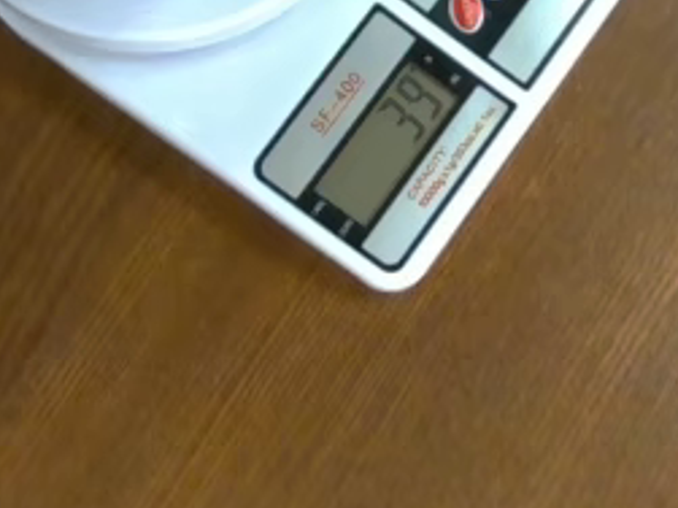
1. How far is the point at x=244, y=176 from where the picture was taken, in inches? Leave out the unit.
10.9
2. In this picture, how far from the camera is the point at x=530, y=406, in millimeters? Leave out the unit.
281
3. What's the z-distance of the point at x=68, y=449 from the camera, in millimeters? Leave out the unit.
290
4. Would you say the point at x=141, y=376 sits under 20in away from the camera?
Yes.
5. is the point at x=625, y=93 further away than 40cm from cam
No.
